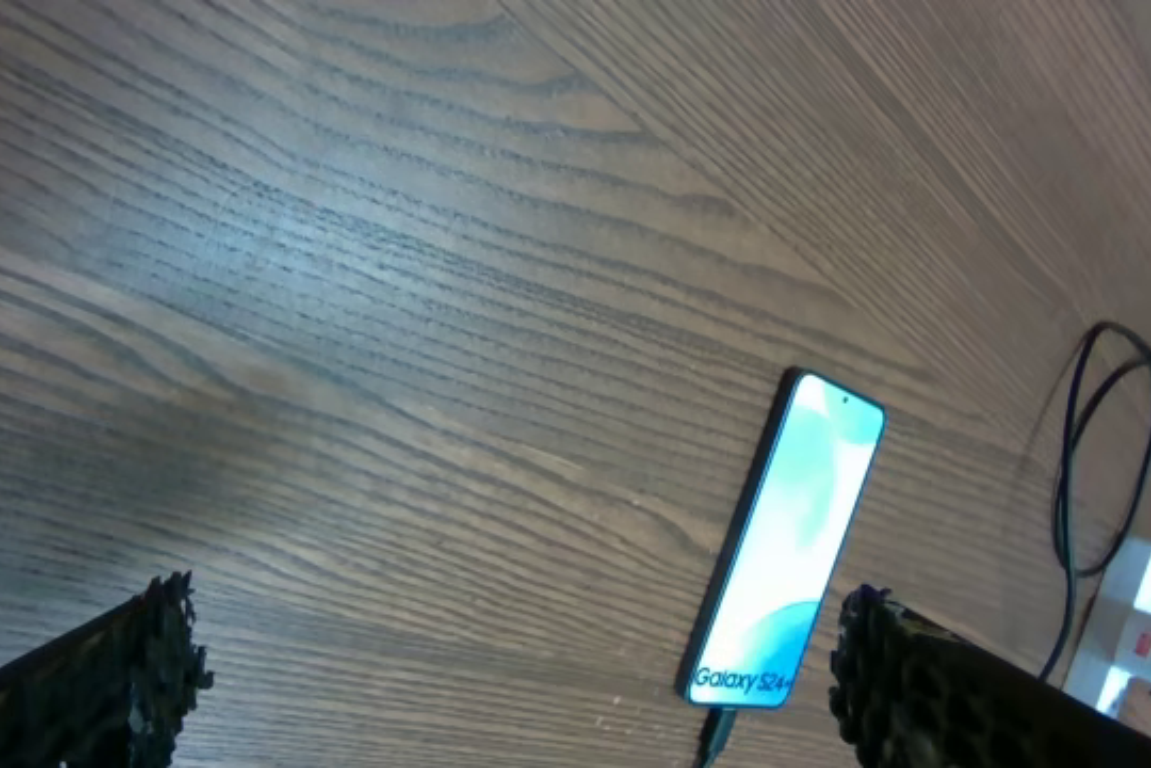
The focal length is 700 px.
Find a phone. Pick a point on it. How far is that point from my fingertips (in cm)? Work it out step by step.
Where the fingertips would meet: pixel (516, 631), depth ≈ 9.5 cm
Phone: pixel (823, 434), depth ≈ 31.5 cm
Ahead = object depth − fingertip depth = 31.5 − 9.5 = 22.0 cm
Right of the fingertips ≈ 13.8 cm
Down from the fingertips ≈ -1.2 cm
Distance = √(ahead² + right² + down²) = √(22.0² + 13.8² + (-1.2)²) = 26.0 cm
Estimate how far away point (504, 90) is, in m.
0.215
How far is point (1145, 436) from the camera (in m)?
0.553
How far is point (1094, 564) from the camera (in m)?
0.545
